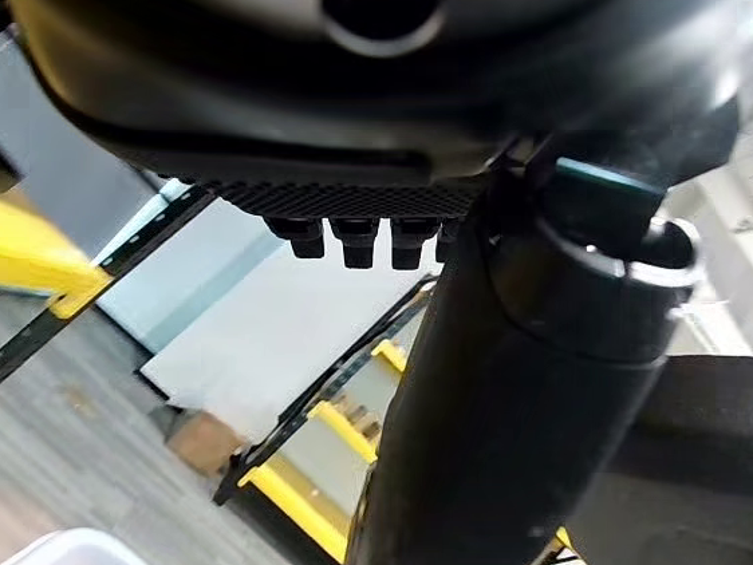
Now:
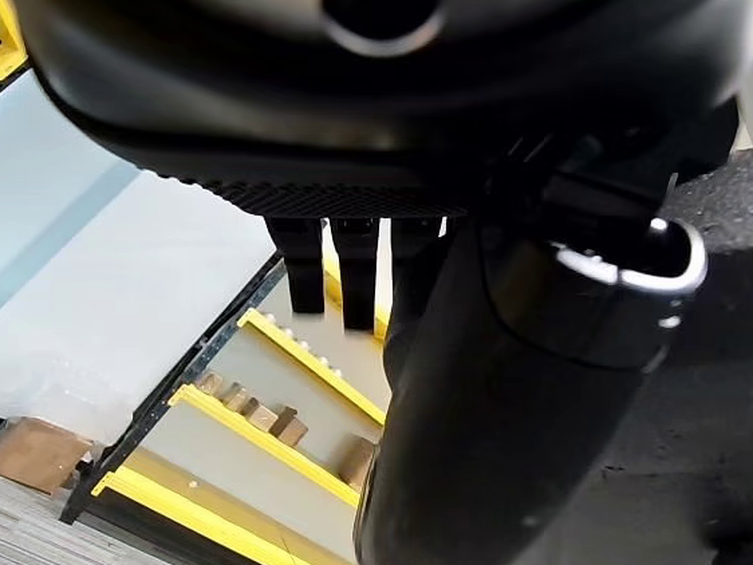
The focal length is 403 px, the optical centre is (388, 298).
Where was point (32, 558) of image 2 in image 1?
[191, 531]
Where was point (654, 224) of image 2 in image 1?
on the gripper
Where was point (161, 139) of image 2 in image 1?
on the gripper
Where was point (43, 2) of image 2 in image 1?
on the gripper
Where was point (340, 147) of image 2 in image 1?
on the gripper
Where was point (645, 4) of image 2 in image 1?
on the gripper
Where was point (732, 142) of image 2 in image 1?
on the gripper
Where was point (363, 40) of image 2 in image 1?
on the gripper
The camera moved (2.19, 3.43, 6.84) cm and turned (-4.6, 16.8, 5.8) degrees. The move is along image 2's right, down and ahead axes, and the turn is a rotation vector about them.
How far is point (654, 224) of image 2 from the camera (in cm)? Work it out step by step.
Match in image 1: it moves with the camera, so can't triangulate
Depth: about 5.9 cm
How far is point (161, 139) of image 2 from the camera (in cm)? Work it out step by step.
Match in image 1: it moves with the camera, so can't triangulate
Depth: about 5.5 cm
